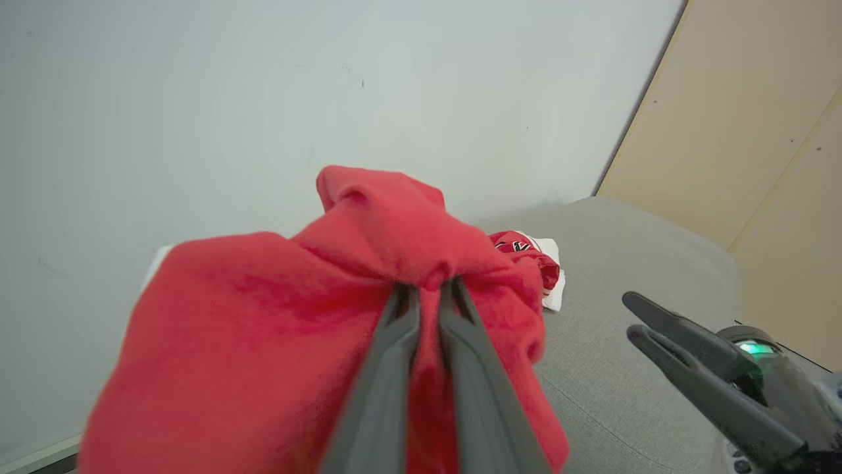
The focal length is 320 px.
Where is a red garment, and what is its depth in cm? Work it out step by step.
Pixel: (513, 244)
Opposite edges: (499, 231), (556, 283)
Size in the image = √((556 - 499)² + (283 - 231)²) = 77 px
Actual size ≈ 13.4 cm
Depth = focal length × actual size / size in the image = 320 × 13.4 / 77 = 55.7 cm
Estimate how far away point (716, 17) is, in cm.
115.8
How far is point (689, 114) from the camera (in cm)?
130.8
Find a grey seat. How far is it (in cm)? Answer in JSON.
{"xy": [639, 432], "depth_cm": 38.4}
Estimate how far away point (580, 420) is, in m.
0.403
